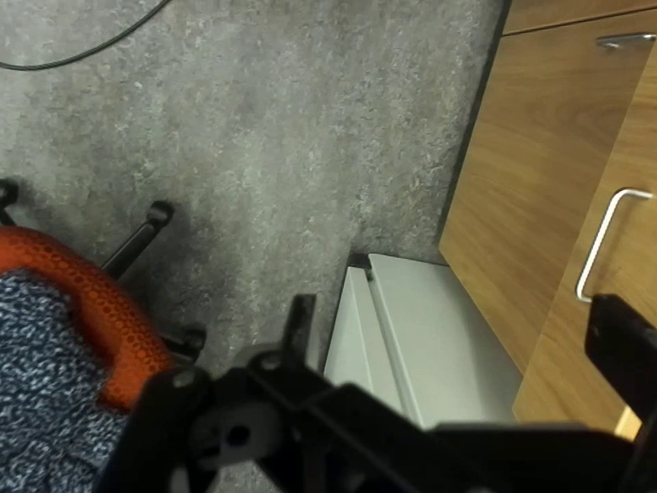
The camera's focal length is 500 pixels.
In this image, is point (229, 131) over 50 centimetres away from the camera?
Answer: Yes.
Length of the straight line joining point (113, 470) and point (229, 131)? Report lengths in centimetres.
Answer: They're about 115.3 centimetres apart.
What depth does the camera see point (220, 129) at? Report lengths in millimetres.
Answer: The camera is 1180 millimetres from point (220, 129).
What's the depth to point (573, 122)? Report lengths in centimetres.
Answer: 63.6 centimetres.
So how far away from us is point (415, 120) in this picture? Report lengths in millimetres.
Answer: 1163 millimetres.
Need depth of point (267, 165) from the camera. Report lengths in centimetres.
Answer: Its depth is about 120.8 centimetres.
